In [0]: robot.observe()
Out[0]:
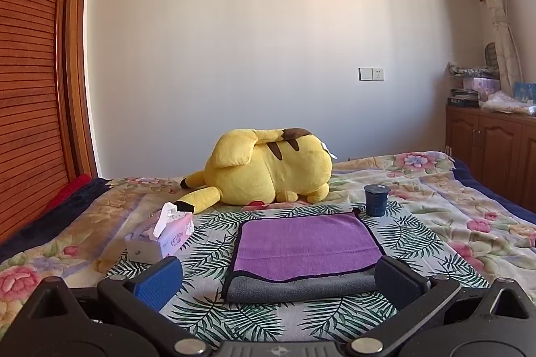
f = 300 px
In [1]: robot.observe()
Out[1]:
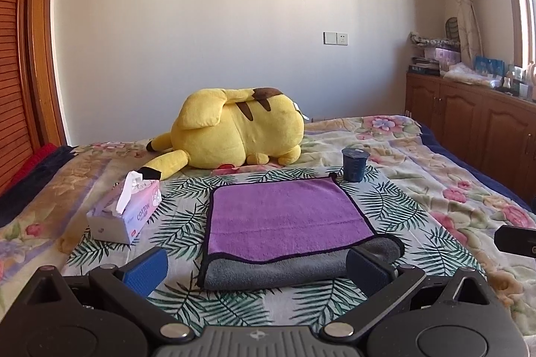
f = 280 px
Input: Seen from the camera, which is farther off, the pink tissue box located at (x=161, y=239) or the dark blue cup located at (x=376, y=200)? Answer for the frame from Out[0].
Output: As for the pink tissue box located at (x=161, y=239) and the dark blue cup located at (x=376, y=200), the farther away is the dark blue cup.
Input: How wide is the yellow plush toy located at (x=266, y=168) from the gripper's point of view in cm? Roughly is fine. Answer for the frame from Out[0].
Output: The yellow plush toy located at (x=266, y=168) measures 21 centimetres across.
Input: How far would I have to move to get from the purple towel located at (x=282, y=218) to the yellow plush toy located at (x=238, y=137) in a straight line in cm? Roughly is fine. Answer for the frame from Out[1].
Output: distance from the purple towel located at (x=282, y=218) to the yellow plush toy located at (x=238, y=137) is roughly 33 centimetres
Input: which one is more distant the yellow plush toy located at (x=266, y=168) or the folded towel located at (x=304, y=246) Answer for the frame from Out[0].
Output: Checking the yellow plush toy located at (x=266, y=168) against the folded towel located at (x=304, y=246), the farther from the camera turns out to be the yellow plush toy.
